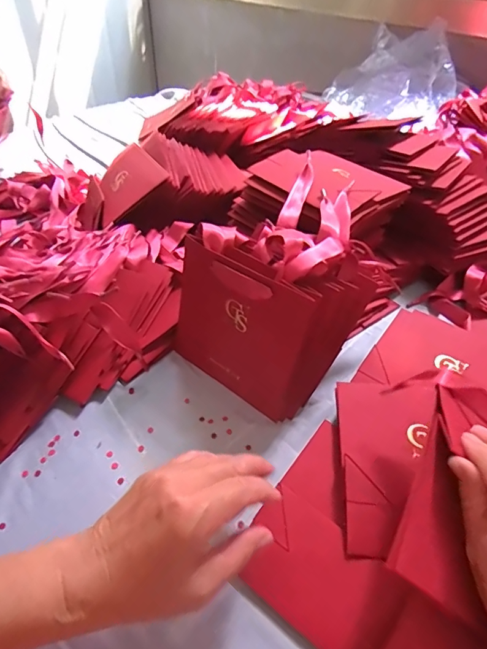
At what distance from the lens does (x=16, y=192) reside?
2.164 feet

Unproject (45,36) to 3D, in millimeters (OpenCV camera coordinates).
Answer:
(-718, -1045, 1539)

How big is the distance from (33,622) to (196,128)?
625 mm

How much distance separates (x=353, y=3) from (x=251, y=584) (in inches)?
80.73

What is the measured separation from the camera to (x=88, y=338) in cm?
39.9

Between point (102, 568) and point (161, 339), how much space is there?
0.250m

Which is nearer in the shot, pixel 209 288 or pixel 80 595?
pixel 80 595

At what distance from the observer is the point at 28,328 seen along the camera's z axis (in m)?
0.382

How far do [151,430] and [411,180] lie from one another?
1.393 ft

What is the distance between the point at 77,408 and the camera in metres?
0.407

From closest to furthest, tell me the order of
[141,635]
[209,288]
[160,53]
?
[141,635]
[209,288]
[160,53]

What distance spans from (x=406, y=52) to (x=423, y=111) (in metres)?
0.164

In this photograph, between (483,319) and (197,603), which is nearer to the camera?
(197,603)

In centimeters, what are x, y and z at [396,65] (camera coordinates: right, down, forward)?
(40.3, -68.2, 111.8)

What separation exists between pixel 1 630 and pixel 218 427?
215mm

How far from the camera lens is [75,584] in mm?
230

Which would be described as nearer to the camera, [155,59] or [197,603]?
[197,603]

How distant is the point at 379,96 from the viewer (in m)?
1.073

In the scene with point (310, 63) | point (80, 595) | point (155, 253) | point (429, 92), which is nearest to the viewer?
point (80, 595)

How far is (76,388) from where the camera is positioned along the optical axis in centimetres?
40.4

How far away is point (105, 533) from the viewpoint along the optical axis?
24.4cm

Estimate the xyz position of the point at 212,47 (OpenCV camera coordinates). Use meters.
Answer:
(-0.117, -1.049, 1.607)

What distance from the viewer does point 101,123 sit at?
107.8cm
